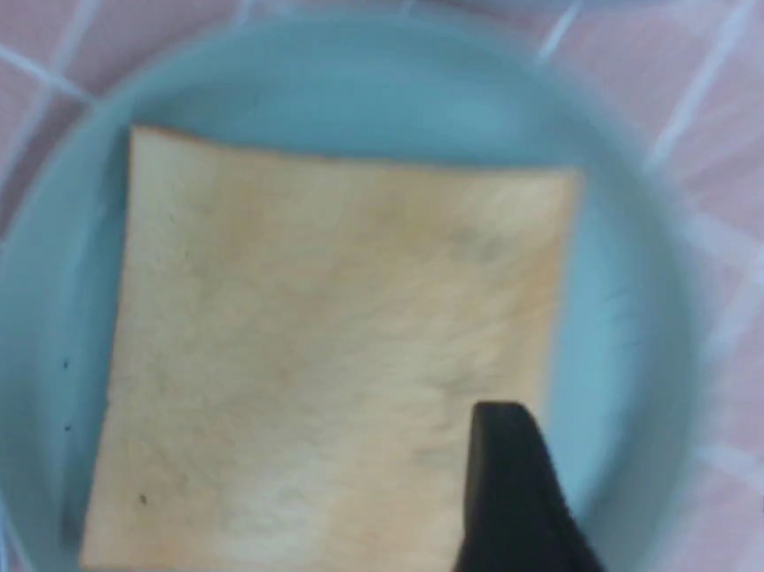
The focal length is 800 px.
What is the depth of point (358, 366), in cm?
20.8
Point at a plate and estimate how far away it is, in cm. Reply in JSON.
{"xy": [365, 82], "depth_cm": 22.1}
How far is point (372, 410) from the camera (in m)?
0.21
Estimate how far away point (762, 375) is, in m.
0.22
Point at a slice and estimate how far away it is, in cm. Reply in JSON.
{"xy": [337, 291], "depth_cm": 20.9}
